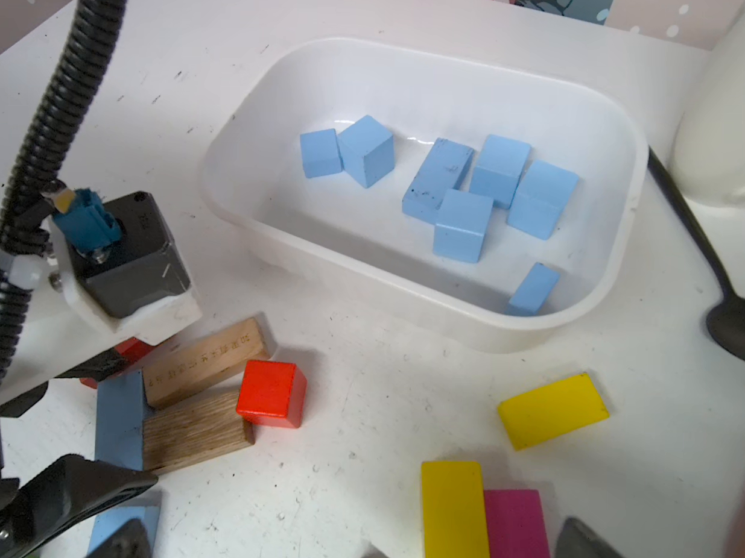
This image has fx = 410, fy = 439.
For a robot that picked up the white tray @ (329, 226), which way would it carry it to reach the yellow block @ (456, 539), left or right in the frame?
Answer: right
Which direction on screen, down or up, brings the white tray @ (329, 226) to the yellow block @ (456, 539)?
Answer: down
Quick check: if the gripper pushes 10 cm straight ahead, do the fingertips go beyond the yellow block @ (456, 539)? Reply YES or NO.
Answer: YES.
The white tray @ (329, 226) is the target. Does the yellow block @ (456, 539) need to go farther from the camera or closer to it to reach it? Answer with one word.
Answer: farther
